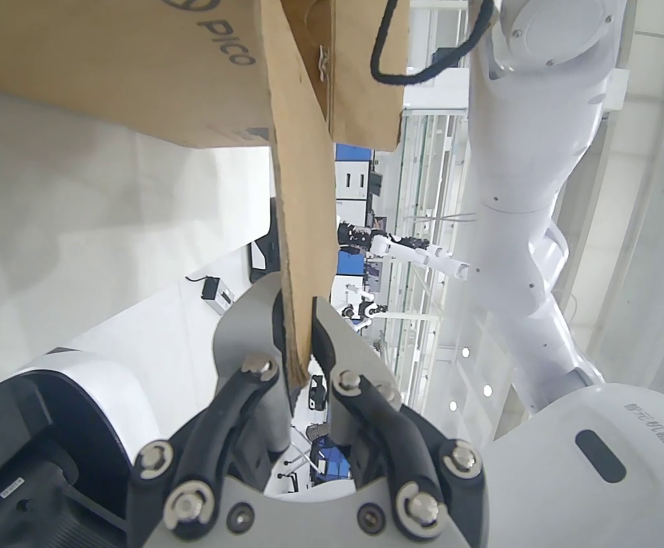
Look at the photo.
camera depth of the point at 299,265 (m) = 0.1
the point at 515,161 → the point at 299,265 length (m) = 0.3
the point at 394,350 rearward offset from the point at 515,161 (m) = 6.6
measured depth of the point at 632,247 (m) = 4.3
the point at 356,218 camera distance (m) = 3.2
